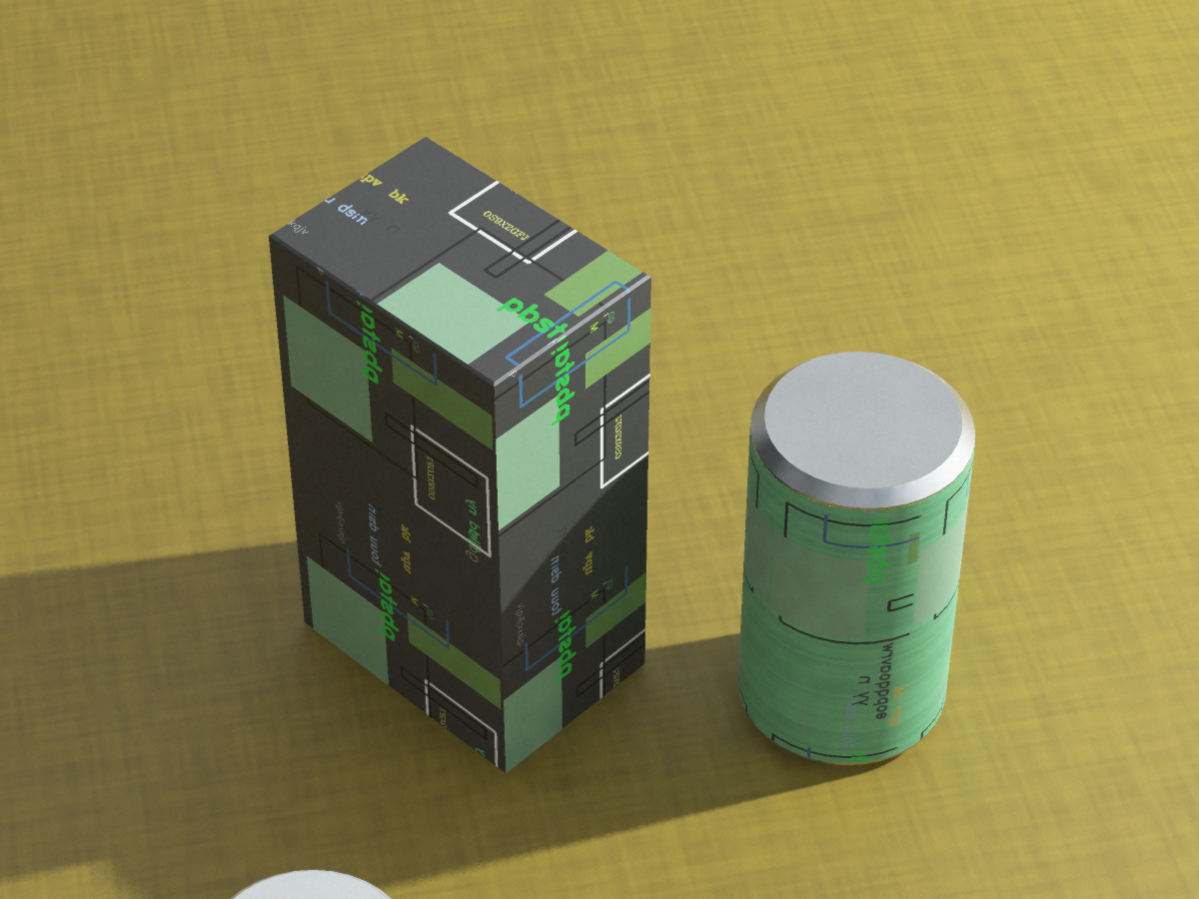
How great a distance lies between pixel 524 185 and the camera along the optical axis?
1206 millimetres

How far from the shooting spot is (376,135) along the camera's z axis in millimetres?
1227

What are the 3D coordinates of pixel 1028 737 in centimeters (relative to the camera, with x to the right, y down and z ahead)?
(13.5, 9.1, 101.1)

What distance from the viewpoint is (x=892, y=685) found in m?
0.975

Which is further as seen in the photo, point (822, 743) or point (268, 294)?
point (268, 294)

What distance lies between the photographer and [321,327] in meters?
0.935

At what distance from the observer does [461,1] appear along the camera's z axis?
128.9 cm

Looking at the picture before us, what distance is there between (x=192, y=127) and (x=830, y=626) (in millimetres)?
398

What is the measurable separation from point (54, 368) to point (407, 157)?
0.762 feet

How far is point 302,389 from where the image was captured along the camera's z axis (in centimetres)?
96.3

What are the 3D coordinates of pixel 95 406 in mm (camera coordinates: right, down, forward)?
(-176, -15, 1119)

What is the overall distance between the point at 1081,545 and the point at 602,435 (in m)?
0.210

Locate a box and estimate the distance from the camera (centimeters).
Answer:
(467, 446), 91.1 centimeters

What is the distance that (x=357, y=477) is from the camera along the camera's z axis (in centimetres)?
96.8

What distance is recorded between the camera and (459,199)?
3.084 feet

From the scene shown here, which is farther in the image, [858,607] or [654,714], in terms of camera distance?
[654,714]

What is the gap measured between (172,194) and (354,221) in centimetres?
28.5

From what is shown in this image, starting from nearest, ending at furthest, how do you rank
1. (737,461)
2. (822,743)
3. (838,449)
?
(838,449), (822,743), (737,461)
